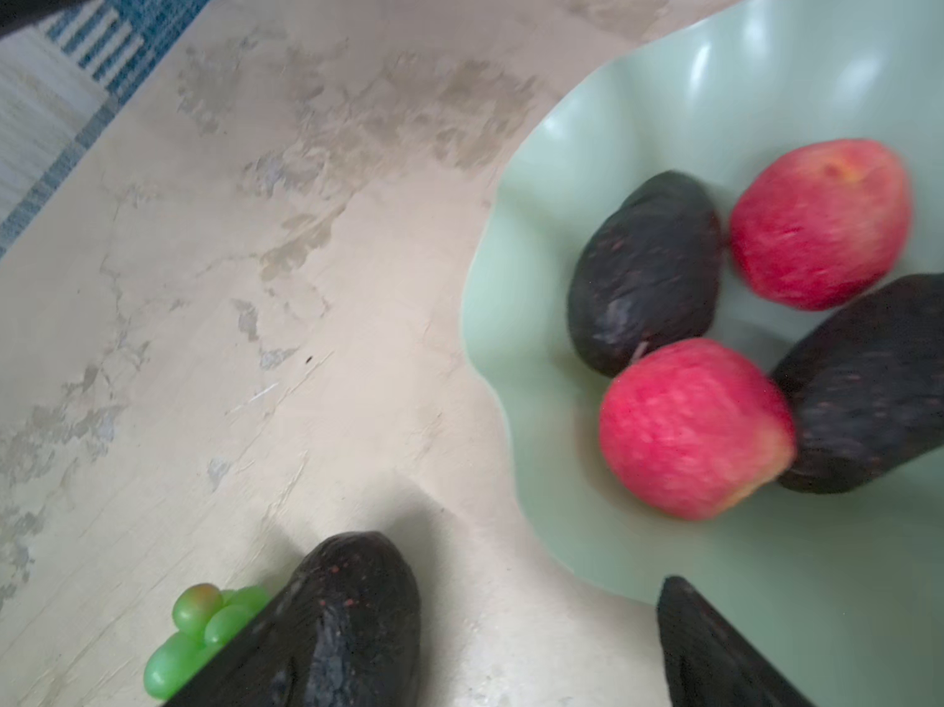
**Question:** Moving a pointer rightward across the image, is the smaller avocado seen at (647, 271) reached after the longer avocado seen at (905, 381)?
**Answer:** No.

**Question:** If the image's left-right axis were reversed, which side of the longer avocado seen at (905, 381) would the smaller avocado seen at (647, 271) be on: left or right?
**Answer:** Right.

